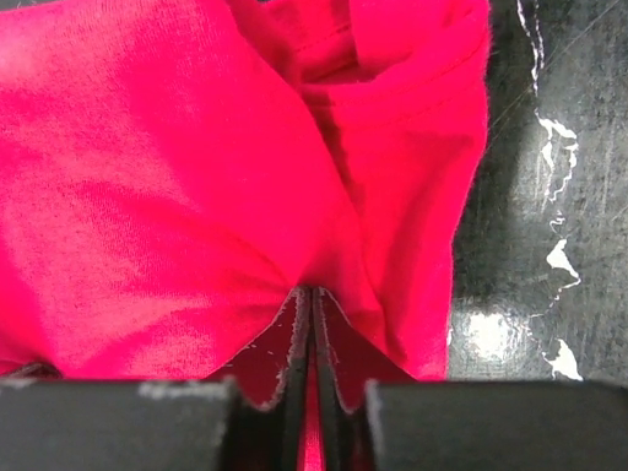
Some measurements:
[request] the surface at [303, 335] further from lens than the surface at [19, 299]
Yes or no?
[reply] no
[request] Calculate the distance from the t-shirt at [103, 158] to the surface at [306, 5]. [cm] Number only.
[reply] 6.7
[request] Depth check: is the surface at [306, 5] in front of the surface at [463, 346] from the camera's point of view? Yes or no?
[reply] yes
